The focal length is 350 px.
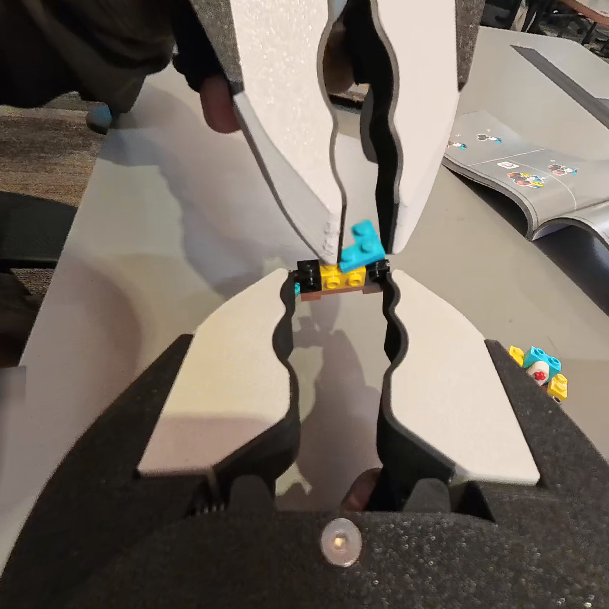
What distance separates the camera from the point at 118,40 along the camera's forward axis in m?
0.194

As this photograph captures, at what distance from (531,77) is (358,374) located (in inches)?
22.73

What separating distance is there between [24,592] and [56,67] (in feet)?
0.873

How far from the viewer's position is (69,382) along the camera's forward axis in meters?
0.177

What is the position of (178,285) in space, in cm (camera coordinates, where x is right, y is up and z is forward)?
(-7.1, 1.1, 21.5)

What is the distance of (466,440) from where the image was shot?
0.066 m

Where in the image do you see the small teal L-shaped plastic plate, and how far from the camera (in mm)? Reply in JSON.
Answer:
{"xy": [361, 247], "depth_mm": 120}

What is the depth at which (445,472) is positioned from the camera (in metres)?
0.063

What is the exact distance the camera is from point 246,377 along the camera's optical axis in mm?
83

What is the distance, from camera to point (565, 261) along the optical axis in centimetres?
25.7

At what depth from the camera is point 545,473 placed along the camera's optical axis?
0.197ft

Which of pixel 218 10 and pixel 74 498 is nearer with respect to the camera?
pixel 74 498

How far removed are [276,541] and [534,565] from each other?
36 millimetres

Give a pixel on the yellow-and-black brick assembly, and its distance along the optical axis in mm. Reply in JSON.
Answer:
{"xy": [341, 278], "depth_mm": 124}

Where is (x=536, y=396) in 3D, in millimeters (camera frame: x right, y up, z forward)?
(52, -21, 74)

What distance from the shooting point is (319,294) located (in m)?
0.134

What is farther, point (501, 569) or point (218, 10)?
point (218, 10)

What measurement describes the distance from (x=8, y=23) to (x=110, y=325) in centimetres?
16.7
